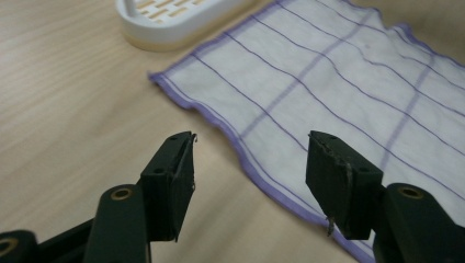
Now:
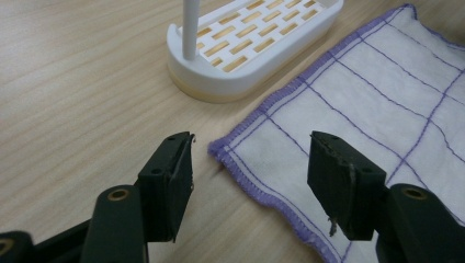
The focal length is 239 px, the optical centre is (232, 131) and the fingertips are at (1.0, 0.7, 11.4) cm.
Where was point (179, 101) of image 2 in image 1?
[130, 51]
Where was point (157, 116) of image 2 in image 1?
[112, 61]
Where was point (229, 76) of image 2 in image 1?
[162, 25]
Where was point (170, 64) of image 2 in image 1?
[122, 26]
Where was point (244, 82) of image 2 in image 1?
[175, 32]
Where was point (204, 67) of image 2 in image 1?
[143, 20]
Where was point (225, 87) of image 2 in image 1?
[160, 35]
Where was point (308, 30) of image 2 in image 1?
out of view
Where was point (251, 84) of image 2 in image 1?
[183, 36]
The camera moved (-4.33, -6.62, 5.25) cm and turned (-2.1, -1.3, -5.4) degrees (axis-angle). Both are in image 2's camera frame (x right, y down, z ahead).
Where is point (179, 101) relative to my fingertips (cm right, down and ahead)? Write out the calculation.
Same point in image 1: (130, 51)
Lens distortion: small
Corrected for the turn = (130, 51) rotated by (2.1, 1.3, 5.4) degrees = (143, 33)
Disparity in y = 33 - 101 = -68 px
Pixels from centre = 33 - 131 = -98 px
Depth = (focal length * move down - pixels from centre * move ahead) / disparity = (239 * (-6.62) - (-98) * 5.25) / (-68) = (-1582.18 - (-514.5)) / (-68) = -1067.68 / (-68) = 15.7 cm
Right of the camera = (x - centre x) * depth / focal length = (179 - 232) * 15.7 / 239 = -3.5 cm
Down from the camera = (y - centre y) * depth / focal length = (101 - 131) * 15.7 / 239 = -2.0 cm
Offset = (right, down, depth) - fingertips = (-3.5, -2.0, 15.7) - (1.0, 0.7, 11.4) = (-4.5, -2.7, 4.3) cm
Between the fingers? no
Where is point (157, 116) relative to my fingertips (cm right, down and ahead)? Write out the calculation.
Same point in image 1: (112, 61)
Lens distortion: small
Corrected for the turn = (112, 61) rotated by (2.1, 1.3, 5.4) degrees = (125, 41)
Disparity in y = 41 - 116 = -75 px
Pixels from centre = 41 - 131 = -90 px
Depth = (focal length * move down - pixels from centre * move ahead) / disparity = (239 * (-6.62) - (-90) * 5.25) / (-75) = (-1582.18 - (-472.5)) / (-75) = -1109.68 / (-75) = 14.8 cm
Right of the camera = (x - centre x) * depth / focal length = (157 - 232) * 14.8 / 239 = -4.6 cm
Down from the camera = (y - centre y) * depth / focal length = (116 - 131) * 14.8 / 239 = -0.9 cm
Offset = (right, down, depth) - fingertips = (-4.6, -0.9, 14.8) - (1.0, 0.7, 11.4) = (-5.6, -1.6, 3.4) cm
Between the fingers? no
